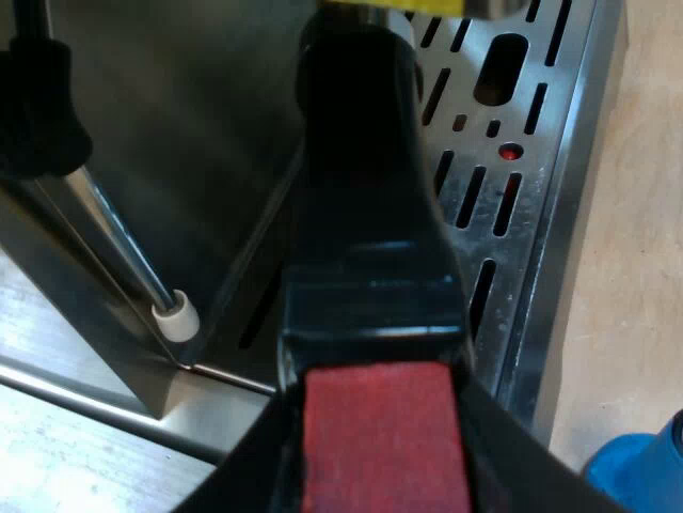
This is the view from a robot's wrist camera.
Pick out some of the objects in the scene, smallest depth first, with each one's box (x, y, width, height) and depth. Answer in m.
- silver espresso machine: [0, 0, 628, 463], 0.201 m
- blue plastic object: [584, 410, 99, 103], 0.223 m
- metal drip tray: [201, 0, 425, 437], 0.303 m

